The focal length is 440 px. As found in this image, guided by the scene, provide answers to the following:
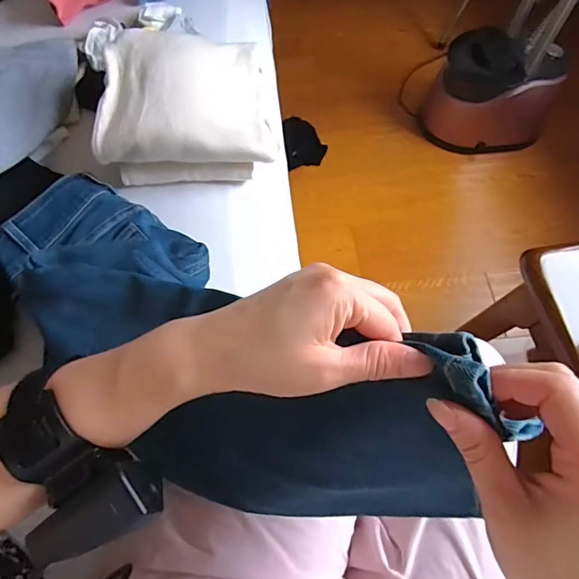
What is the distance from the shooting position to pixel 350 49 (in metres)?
1.336

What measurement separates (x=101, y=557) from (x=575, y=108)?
1.350 meters

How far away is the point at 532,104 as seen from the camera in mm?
1072

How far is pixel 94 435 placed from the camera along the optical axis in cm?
22.2

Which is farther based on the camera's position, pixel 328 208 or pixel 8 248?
pixel 328 208

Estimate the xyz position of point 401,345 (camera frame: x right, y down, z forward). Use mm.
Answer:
(56, 28, 225)

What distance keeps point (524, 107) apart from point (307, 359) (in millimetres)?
1145

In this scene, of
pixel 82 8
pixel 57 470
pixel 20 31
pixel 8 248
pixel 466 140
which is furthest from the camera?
pixel 466 140

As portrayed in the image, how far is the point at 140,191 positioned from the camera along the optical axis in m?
0.587

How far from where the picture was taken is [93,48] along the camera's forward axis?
649 mm

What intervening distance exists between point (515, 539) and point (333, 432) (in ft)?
0.357

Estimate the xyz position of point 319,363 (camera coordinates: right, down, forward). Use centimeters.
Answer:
(1.4, 3.5, 21.4)

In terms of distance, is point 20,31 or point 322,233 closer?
point 20,31

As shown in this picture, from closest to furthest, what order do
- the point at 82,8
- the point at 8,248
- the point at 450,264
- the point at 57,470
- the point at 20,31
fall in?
the point at 57,470
the point at 8,248
the point at 82,8
the point at 20,31
the point at 450,264

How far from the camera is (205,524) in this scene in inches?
15.51

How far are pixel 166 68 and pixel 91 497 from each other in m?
0.498

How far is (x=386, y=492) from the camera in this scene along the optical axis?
292 mm

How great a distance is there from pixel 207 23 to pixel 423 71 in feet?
2.726

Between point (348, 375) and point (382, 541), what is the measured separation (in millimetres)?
281

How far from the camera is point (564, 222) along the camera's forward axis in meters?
1.115

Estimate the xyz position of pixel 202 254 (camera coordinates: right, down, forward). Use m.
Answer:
(-0.105, -0.043, 0.523)

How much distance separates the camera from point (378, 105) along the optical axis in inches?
49.88

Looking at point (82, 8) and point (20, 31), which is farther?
point (20, 31)
